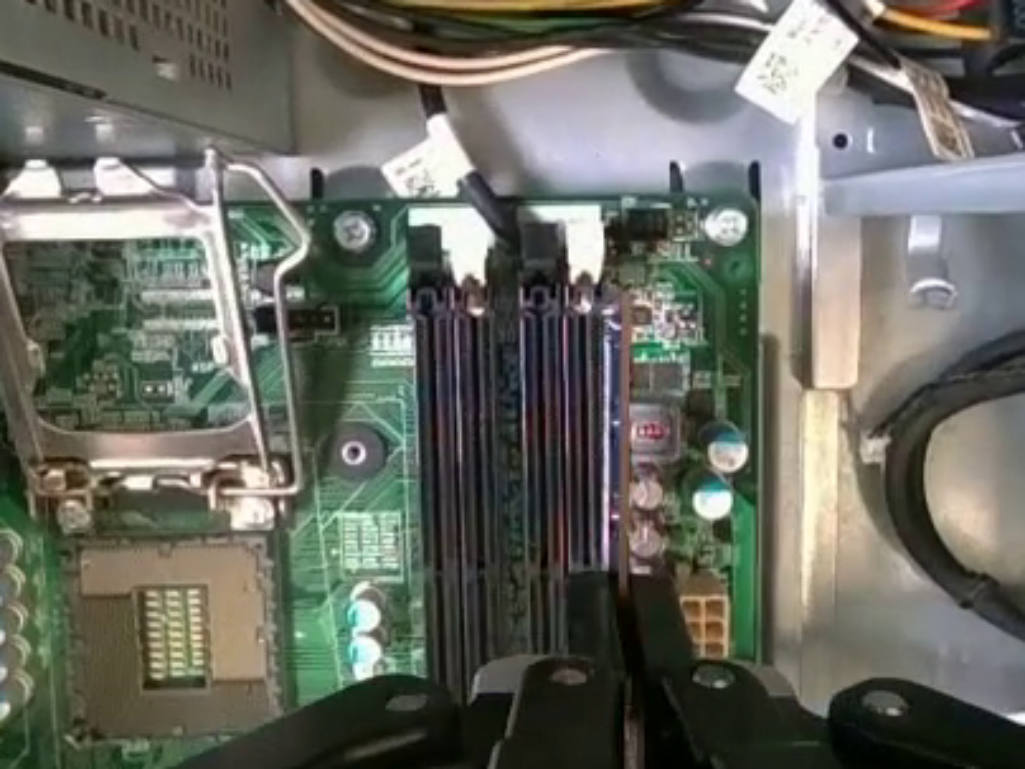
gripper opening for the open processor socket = 40 mm.
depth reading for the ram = 195 mm.
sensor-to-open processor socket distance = 201 mm.
